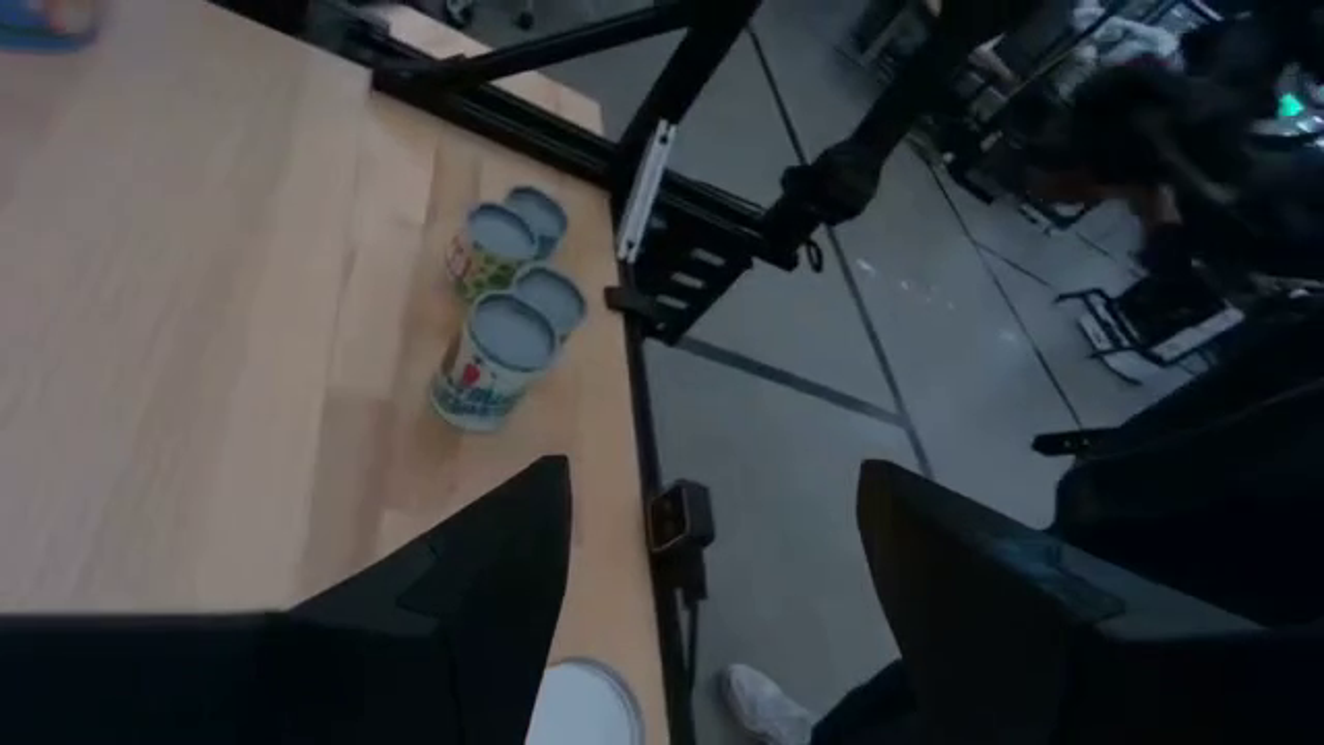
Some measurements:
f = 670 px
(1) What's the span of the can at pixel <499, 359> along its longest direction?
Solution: That's around 10.0 cm.
